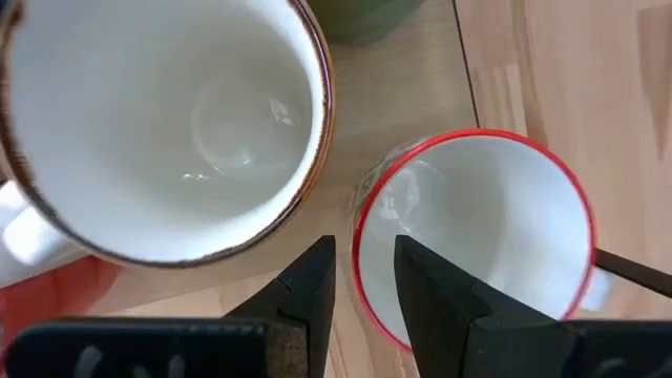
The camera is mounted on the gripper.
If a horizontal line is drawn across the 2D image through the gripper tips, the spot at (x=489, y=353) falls below it.
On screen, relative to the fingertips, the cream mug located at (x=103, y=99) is higher.
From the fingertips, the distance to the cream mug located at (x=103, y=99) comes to 10.6cm.
